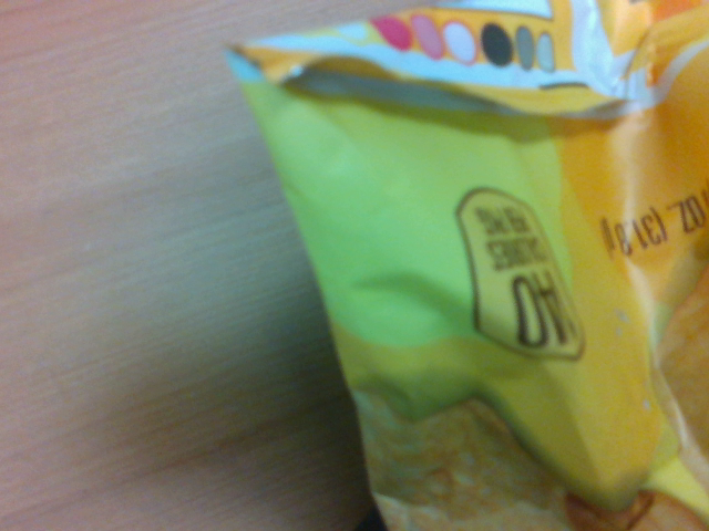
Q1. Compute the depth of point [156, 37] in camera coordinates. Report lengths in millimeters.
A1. It's 109 millimeters away.

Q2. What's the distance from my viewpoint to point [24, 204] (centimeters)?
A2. 10.8 centimeters or so.

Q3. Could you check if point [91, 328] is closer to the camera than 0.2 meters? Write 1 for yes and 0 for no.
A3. 1

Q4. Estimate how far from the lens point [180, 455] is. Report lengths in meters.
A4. The camera is 0.110 meters from point [180, 455].

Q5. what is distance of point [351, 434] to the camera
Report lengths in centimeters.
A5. Its depth is about 11.3 centimeters.

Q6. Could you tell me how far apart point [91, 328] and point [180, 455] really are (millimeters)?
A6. Straight line: 25 millimeters.

